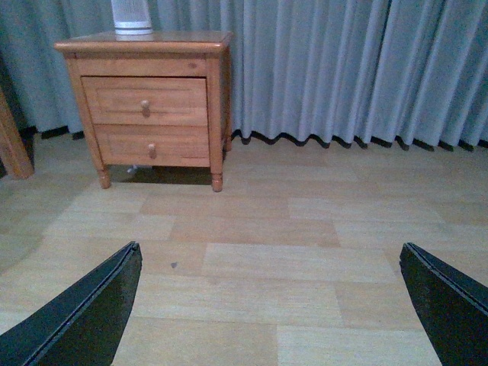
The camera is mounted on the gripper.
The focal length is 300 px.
Operator: Depth reading at the nightstand at pixel x=153, y=91? In inches, please. Tell me briefly.
Robot: The nightstand at pixel x=153, y=91 sits about 35.1 inches away.
Operator: How much length does the drawer at pixel x=119, y=101 have? In inches, please. Tell me briefly.
Robot: About 14.4 inches.
Operator: For the drawer at pixel x=119, y=101, is its width over 10 inches?
Robot: no
Operator: how far away is the drawer at pixel x=119, y=101 from the camera in this shot
In inches, please. Tell me briefly.
Robot: Depth: 36.0 inches.
